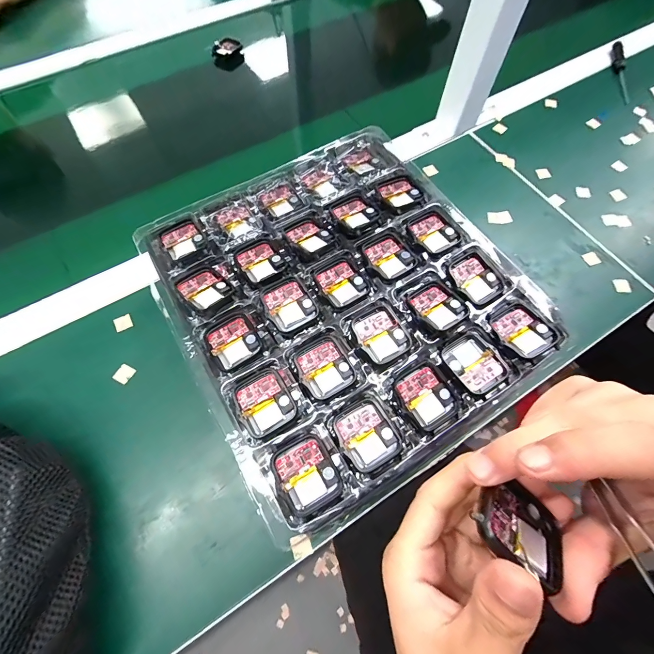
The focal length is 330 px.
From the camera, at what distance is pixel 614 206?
0.400 m

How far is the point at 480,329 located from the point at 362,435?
124 millimetres

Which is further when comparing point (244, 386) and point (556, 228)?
point (556, 228)

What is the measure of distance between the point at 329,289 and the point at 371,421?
0.109 meters

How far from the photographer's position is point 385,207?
0.300 metres

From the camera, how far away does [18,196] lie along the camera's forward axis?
892 mm

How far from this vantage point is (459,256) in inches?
11.08

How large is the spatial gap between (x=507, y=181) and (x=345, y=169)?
0.742ft

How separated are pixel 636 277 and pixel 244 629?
1047 millimetres

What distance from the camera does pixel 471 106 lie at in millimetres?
409

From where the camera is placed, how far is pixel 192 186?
1053mm

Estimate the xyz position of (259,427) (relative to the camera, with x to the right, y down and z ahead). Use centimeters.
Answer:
(-4.7, 7.0, 22.8)

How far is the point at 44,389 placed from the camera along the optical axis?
11.73 inches

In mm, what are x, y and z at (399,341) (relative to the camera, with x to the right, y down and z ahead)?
(57, 11, 254)

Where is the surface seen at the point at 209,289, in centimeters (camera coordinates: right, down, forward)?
(-9.7, -3.1, 27.0)

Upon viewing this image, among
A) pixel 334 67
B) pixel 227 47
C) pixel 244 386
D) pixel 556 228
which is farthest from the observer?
pixel 334 67

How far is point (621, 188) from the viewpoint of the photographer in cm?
40.7

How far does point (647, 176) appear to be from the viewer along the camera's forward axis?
1.384 ft

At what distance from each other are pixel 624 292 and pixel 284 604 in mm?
954

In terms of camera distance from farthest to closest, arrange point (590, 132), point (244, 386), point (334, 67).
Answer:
1. point (334, 67)
2. point (590, 132)
3. point (244, 386)

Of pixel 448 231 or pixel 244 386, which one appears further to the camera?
pixel 448 231

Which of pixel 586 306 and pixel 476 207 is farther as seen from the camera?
pixel 476 207

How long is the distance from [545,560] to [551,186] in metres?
0.427
